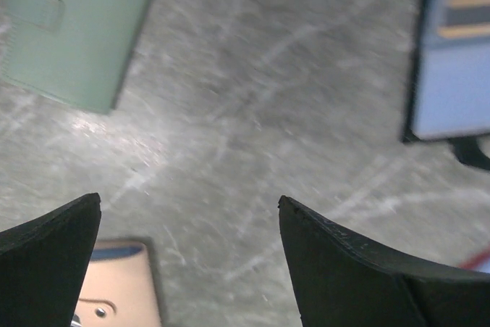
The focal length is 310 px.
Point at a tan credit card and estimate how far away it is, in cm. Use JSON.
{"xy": [475, 6], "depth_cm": 20.9}
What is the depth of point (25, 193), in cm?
27.4
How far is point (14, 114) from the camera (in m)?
0.248
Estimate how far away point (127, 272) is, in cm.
27.6
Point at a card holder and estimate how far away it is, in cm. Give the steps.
Position in the image: (74, 30)
Edges: (8, 43), (131, 51)
Apparent size = √((131 − 8)² + (51 − 43)²) = 123 px
Actual size ≈ 8.4 cm
Distance = focal length × actual size ÷ apparent size = 310 × 8.4 ÷ 123 = 21.2 cm
